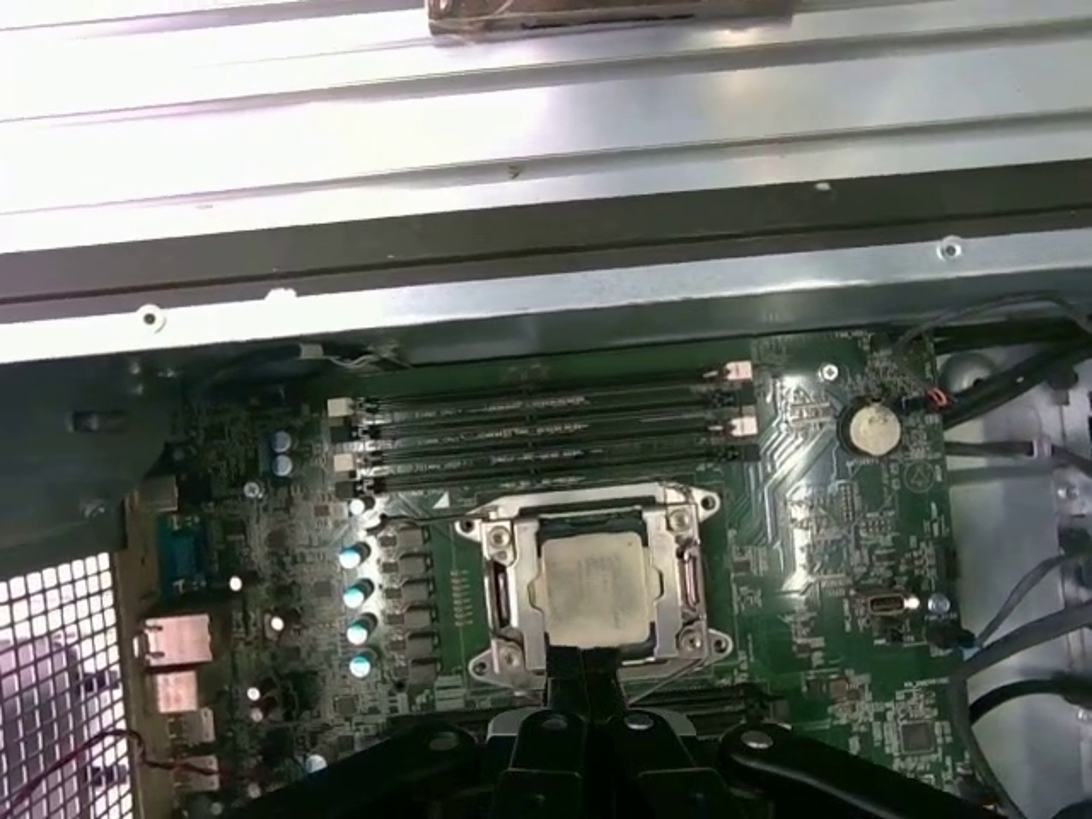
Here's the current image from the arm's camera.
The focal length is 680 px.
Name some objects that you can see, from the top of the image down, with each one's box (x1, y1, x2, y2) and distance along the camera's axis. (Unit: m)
green motherboard: [159, 331, 964, 790], 0.263 m
black cable: [942, 338, 1092, 428], 0.271 m
black cable: [188, 343, 300, 398], 0.210 m
black cable: [944, 440, 1034, 457], 0.279 m
black cable: [1051, 447, 1092, 476], 0.273 m
silver CPU processor: [456, 483, 732, 689], 0.255 m
black cable: [949, 602, 1092, 819], 0.214 m
black cable: [969, 676, 1092, 723], 0.269 m
red wire: [0, 729, 222, 819], 0.185 m

